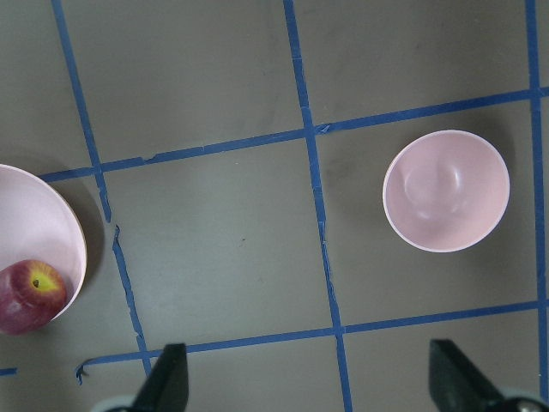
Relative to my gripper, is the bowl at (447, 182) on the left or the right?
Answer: Right
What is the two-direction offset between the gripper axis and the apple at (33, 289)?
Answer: Left by 27.6 cm, down by 5.8 cm
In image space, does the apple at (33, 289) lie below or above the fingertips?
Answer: Above
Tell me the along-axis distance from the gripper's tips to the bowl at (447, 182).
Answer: Roughly 27.5 cm
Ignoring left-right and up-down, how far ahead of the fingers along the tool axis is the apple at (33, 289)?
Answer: Roughly 25.9 cm
